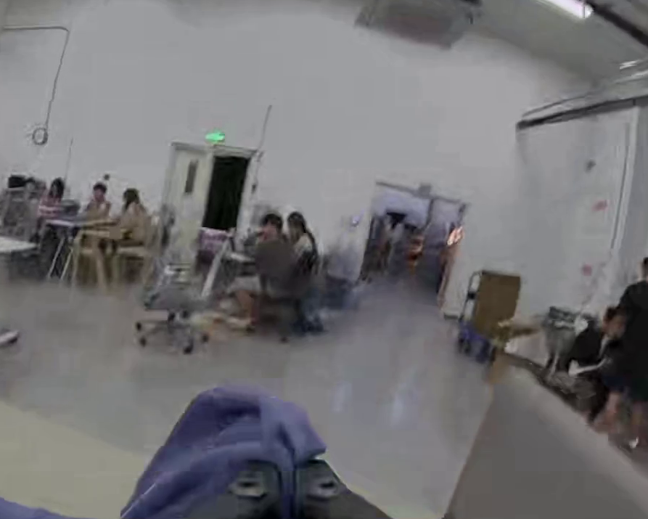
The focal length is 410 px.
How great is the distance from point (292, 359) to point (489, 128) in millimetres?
5621

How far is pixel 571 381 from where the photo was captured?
3399mm

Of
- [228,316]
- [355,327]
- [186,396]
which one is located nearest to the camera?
[186,396]

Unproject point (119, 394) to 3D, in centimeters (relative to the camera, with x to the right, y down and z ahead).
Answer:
(-130.6, 86.2, 232.7)

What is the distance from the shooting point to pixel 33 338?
2656mm

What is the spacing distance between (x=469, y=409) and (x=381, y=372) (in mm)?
955

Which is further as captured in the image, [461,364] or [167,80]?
[167,80]

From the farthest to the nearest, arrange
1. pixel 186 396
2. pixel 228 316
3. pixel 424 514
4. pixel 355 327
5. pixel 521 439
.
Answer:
pixel 355 327, pixel 228 316, pixel 186 396, pixel 424 514, pixel 521 439

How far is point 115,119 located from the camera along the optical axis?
6.344m

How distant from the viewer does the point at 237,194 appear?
6.742 metres

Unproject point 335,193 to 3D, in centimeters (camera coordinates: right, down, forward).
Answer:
(20.3, -111.0, 688.4)

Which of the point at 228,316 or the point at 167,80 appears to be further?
the point at 167,80

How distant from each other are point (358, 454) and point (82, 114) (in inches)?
278.76

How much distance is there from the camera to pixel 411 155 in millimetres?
6887

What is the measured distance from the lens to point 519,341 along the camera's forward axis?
13.493 feet

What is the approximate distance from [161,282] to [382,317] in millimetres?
3880

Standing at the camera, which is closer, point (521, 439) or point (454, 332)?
point (521, 439)

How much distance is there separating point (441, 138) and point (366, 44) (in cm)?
207.0

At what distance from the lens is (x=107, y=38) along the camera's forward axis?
6.121 m

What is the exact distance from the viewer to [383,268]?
23.517ft

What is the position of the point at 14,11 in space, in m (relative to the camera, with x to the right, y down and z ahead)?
(-6.075, -5.227, 5.798)

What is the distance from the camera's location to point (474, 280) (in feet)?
19.109

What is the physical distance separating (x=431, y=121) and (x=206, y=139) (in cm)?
385.9
